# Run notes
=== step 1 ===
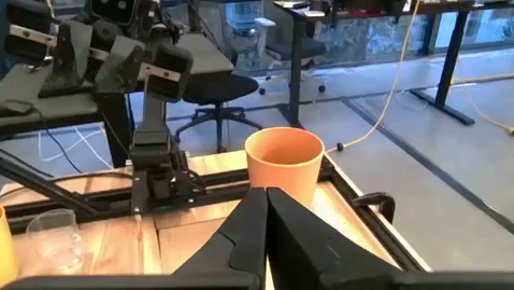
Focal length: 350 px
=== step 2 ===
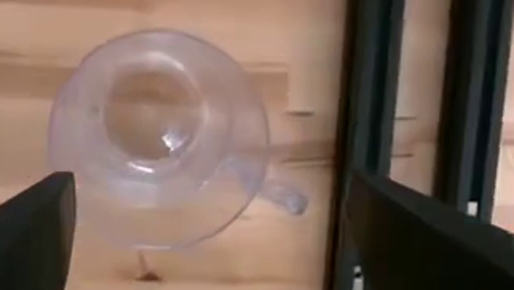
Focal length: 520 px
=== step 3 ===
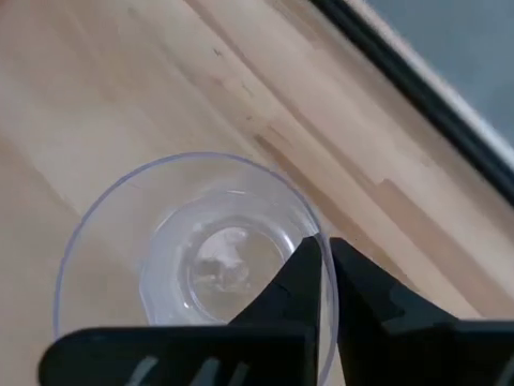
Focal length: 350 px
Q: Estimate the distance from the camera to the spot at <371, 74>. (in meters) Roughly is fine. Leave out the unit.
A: 0.3
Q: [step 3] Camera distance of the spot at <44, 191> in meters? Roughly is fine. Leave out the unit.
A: 0.3
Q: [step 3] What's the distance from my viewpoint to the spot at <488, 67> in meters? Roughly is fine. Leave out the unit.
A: 1.2
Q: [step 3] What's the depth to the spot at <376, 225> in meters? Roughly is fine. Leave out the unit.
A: 0.3
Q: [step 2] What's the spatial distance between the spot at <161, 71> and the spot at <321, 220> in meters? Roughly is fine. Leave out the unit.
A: 0.1
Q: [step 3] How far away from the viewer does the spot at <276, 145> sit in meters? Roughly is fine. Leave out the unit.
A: 0.3
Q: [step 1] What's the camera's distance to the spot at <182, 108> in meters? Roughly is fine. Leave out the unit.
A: 3.1
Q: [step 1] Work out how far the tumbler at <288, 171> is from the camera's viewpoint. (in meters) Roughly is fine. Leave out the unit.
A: 0.4
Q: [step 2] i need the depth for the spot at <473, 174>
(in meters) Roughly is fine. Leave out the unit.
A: 0.3
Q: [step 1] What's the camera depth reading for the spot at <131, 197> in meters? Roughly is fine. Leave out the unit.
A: 0.7
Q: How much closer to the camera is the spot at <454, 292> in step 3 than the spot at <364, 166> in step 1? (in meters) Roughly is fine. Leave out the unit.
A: 2.1
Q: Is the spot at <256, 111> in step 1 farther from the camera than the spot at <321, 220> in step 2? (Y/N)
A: Y
